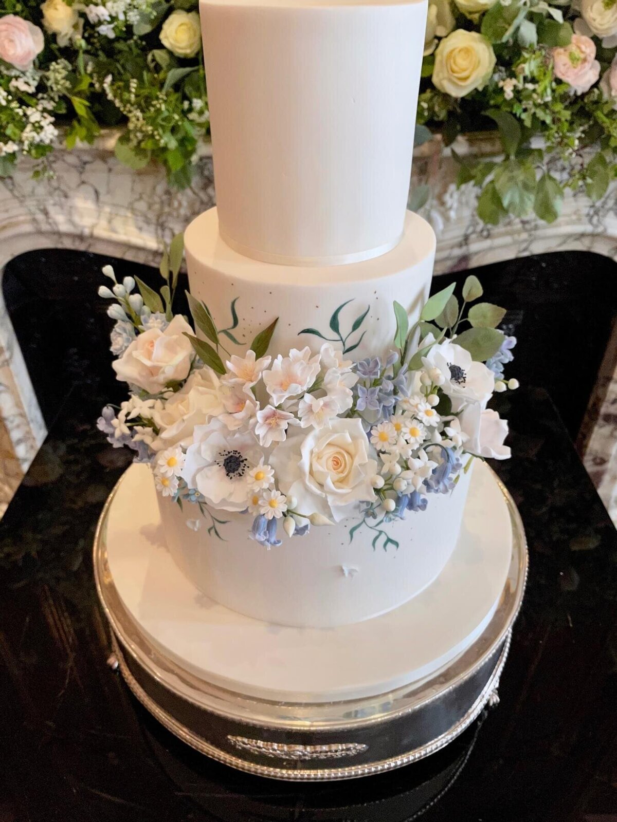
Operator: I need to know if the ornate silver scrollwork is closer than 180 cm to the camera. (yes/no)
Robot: yes
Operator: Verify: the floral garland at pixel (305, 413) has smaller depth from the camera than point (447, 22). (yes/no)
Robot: yes
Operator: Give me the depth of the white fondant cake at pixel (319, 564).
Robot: ~76.5 cm
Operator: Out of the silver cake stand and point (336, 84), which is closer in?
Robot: point (336, 84)
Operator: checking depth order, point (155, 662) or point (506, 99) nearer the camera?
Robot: point (155, 662)
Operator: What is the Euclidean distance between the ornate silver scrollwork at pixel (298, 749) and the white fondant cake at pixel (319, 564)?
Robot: ~16.3 cm
